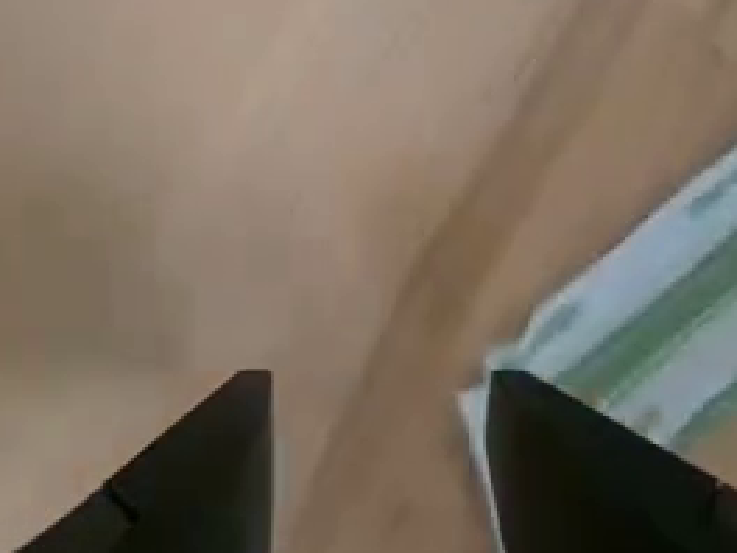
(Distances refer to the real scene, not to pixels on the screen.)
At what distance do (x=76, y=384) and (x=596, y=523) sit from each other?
0.06 m

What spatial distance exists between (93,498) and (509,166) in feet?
0.26

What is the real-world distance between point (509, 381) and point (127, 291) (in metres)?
0.05

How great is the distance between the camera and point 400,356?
4.92 inches

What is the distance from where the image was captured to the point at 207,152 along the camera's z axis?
0.11 m

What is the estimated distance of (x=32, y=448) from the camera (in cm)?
10.6

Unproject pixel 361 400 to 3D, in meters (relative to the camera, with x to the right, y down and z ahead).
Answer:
(-0.001, 0.017, 0.123)

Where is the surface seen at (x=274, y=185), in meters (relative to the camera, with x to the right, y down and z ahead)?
(-0.012, -0.012, 0.118)

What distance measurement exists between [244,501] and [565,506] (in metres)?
0.03

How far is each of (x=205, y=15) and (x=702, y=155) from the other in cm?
8.1

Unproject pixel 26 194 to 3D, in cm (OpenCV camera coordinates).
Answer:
(-4.1, -1.0, 10.5)

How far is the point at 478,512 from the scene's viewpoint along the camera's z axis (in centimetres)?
13.0

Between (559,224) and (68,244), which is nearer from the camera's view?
(68,244)

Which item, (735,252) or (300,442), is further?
(735,252)

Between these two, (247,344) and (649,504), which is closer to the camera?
(649,504)

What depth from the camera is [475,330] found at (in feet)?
0.42

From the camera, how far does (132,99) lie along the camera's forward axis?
110mm

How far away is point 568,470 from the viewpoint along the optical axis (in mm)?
82

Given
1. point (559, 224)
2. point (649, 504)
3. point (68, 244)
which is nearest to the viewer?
point (649, 504)

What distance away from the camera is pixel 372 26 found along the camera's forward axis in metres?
0.12

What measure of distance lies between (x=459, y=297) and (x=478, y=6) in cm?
4.1

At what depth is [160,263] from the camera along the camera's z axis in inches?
4.40

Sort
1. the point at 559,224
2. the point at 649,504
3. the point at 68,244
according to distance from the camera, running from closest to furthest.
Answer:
the point at 649,504 < the point at 68,244 < the point at 559,224
